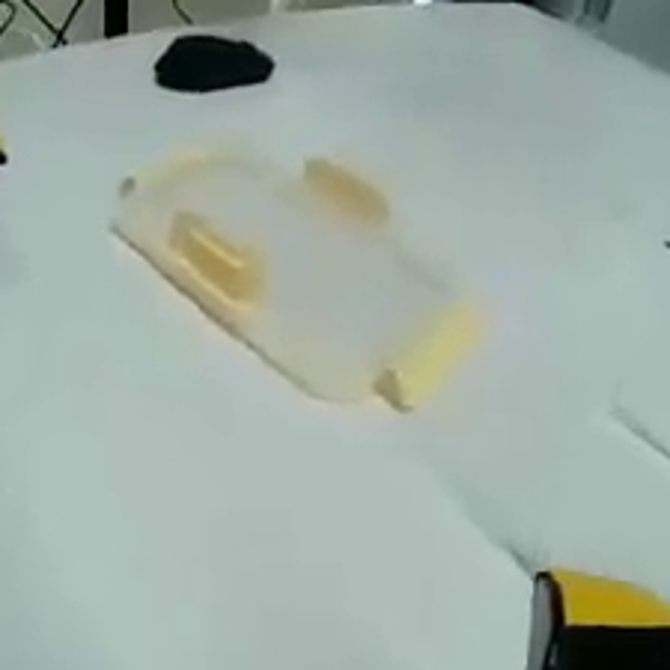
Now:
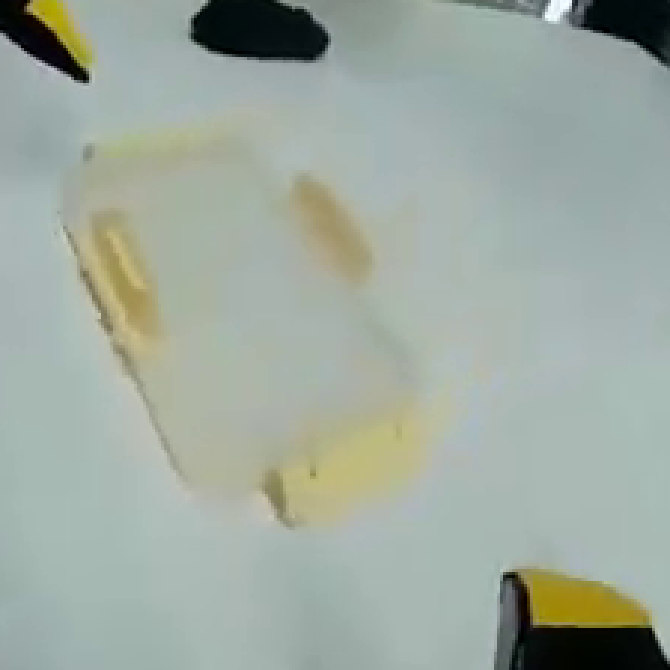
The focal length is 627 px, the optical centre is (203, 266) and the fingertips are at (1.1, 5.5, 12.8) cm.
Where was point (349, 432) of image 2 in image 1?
[420, 337]
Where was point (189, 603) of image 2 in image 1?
[360, 484]
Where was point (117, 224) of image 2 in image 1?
[198, 224]
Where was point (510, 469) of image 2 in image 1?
[547, 338]
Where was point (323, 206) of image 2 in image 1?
[336, 179]
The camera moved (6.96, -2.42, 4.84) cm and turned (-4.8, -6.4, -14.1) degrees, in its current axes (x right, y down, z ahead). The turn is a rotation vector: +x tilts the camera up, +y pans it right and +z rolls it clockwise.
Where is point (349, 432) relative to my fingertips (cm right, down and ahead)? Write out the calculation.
Same point in image 1: (420, 337)
Lens distortion: small
With the camera's turn undone = (420, 337) rotated by (4.8, 6.4, 14.1) degrees = (480, 348)
Parallax in x = 480 - 349 = 131 px
Pixels from centre = 480 - 203 = 277 px
Depth = (focal length * move right - pixels from centre * move ahead) / parallax = (627 * 6.96 - 277 * 4.84) / 131 = (4363.92 - 1340.68) / 131 = 3023.24 / 131 = 23.1 cm
Right of the camera ~ 5.6 cm
Down from the camera ~ 6.4 cm
From the fingertips = (right, down, depth) - fingertips = (5.6, 6.4, 23.1) - (1.1, 5.5, 12.8) = (4.5, 0.9, 10.3) cm
Would closing now pinch that exact spot? no
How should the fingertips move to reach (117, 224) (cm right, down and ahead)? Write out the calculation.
Same point in image 1: (198, 224)
Lens distortion: small
With the camera's turn undone = (198, 224) rotated by (4.8, 6.4, 14.1) degrees = (285, 180)
Parallax in x = 285 - 117 = 168 px
Pixels from centre = 285 - 203 = 82 px
Depth = (focal length * move right - pixels from centre * move ahead) / parallax = (627 * 6.96 - 82 * 4.84) / 168 = (4363.92 - 396.88) / 168 = 3967.04 / 168 = 23.6 cm
Right of the camera = (x - centre x) * depth / focal length = (117 - 203) * 23.6 / 627 = -3.2 cm
Down from the camera = (y - centre y) * depth / focal length = (224 - 266) * 23.6 / 627 = -1.6 cm
From the fingertips = (right, down, depth) - fingertips = (-3.2, -1.6, 23.6) - (1.1, 5.5, 12.8) = (-4.3, -7.1, 10.8) cm
Would closing now pinch that exact spot? no
